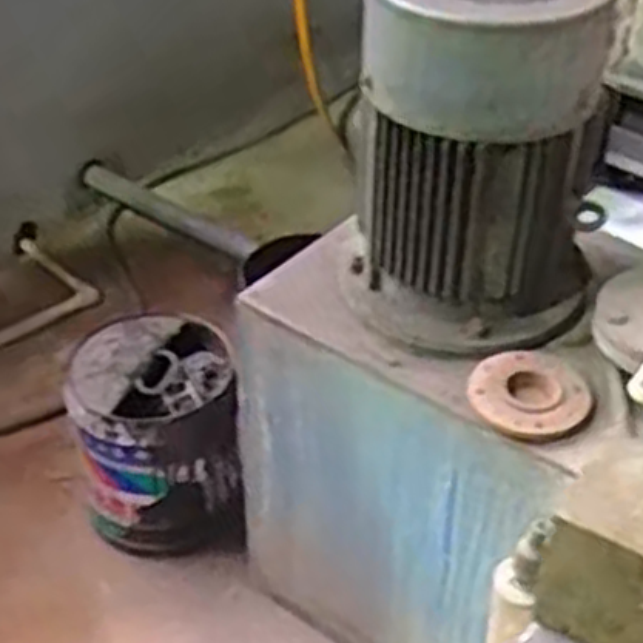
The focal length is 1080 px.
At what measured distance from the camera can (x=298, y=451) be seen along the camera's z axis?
57.11 inches

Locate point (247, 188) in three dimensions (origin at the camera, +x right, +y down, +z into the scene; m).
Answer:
(-0.175, -0.313, 2.586)

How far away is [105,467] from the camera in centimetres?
172.3

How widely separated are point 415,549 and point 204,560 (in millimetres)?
493

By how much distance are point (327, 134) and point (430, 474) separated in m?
1.789

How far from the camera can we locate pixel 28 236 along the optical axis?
2.386m

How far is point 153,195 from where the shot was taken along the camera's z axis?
2.628m

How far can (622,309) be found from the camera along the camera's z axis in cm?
115.7

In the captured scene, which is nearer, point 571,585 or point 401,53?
point 571,585

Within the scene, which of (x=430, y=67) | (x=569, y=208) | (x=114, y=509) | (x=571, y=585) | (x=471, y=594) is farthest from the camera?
(x=114, y=509)

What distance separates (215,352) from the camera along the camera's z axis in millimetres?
1753

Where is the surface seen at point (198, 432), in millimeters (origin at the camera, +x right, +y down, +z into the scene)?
(-191, 172, 1672)

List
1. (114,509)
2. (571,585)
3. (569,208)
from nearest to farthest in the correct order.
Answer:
(571,585), (569,208), (114,509)

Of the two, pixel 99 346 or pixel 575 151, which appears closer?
pixel 575 151

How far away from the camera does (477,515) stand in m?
1.271

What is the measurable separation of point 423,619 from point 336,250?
0.545m

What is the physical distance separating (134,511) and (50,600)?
234 mm

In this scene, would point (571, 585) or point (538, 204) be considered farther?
point (538, 204)

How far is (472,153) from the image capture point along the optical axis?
3.449ft

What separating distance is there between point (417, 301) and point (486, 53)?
1.195 feet

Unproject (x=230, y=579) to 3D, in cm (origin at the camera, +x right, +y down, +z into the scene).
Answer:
(-14.9, 42.3, 175.6)

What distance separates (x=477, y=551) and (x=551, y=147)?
0.498 m

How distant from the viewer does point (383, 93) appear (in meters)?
1.111
